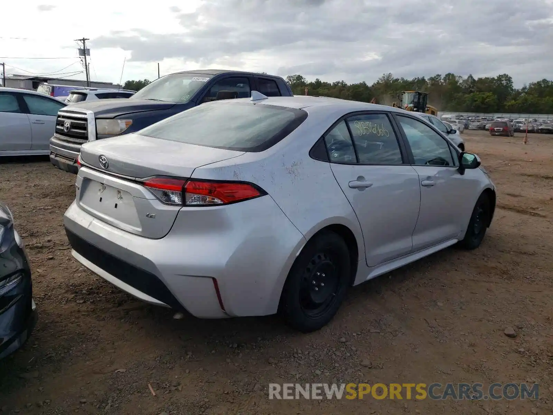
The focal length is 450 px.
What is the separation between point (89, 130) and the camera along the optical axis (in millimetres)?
5844

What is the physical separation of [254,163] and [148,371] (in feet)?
4.49

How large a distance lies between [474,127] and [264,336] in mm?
53443

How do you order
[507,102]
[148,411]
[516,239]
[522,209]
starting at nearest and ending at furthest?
[148,411] → [516,239] → [522,209] → [507,102]

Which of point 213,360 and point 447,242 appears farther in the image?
point 447,242

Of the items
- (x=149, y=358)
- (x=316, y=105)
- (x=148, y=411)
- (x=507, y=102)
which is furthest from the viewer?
(x=507, y=102)

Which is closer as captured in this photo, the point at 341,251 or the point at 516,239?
the point at 341,251

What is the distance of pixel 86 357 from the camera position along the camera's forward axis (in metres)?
2.70

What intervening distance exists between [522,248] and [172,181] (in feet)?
14.8

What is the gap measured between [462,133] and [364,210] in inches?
1612

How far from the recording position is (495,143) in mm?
28344

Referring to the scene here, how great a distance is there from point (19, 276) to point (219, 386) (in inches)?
48.4

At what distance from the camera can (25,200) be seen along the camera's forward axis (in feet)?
19.7

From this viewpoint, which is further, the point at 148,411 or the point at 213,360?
the point at 213,360

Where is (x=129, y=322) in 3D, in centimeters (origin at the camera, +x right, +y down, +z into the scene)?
(-102, 80, 311)

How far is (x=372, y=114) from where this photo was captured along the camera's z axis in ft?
11.9

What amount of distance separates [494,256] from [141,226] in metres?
3.99

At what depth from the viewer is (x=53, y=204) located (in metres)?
5.88

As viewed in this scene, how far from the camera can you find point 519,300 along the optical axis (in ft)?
12.7

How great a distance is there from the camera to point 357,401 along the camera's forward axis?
2496 mm

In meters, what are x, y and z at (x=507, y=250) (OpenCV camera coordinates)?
(2.68, 0.49, 5.17)

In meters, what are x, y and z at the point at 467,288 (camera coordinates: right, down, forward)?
(1.73, 0.74, 4.05)

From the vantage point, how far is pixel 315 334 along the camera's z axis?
3098 millimetres
